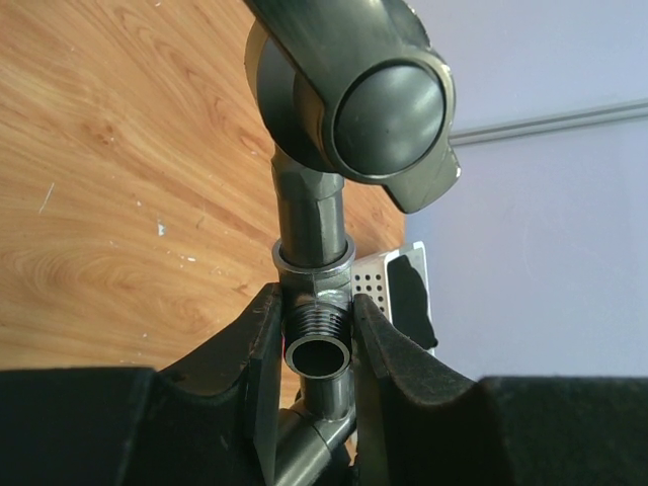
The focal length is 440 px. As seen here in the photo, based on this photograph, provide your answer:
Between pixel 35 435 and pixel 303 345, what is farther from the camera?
pixel 303 345

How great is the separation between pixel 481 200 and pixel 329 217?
36.22 inches

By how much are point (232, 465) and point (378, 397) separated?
2.7 cm

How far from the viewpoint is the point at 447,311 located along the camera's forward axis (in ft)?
3.027

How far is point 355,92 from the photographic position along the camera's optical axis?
0.089 metres

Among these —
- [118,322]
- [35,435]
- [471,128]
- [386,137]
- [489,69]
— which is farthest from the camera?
[471,128]

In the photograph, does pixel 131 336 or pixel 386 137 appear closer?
pixel 386 137

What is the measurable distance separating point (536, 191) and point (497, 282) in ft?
0.699

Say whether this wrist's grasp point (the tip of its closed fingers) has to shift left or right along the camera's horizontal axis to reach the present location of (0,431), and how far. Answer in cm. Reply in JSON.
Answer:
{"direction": "left", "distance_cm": 2.2}

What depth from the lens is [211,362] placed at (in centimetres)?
8.4

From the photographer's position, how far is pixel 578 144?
2.999 ft

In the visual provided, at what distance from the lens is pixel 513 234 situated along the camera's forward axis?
0.913 metres

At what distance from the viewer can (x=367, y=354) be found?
0.093m

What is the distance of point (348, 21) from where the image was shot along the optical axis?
8.4cm

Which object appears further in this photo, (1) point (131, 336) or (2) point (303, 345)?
(1) point (131, 336)

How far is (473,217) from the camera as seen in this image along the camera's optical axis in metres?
0.967

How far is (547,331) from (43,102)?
0.851 m

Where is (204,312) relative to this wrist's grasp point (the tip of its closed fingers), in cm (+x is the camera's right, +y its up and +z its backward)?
(-10.8, -4.3, -24.7)

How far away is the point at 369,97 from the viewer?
0.298 ft

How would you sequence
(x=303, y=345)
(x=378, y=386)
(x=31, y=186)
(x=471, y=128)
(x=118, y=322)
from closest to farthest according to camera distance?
(x=378, y=386), (x=303, y=345), (x=31, y=186), (x=118, y=322), (x=471, y=128)

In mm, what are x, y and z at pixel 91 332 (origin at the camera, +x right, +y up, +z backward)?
(-161, -62, -299)

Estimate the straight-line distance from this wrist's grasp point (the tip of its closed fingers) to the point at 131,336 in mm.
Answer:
233

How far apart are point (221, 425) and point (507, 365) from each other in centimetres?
88.7

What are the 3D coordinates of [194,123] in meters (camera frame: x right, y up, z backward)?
(-0.119, 0.110, -0.401)

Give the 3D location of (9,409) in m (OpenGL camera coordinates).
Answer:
(-0.023, -0.012, -0.032)

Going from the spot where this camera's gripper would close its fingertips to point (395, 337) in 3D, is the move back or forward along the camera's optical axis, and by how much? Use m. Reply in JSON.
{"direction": "back", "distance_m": 0.048}

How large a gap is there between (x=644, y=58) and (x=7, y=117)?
3.207 feet
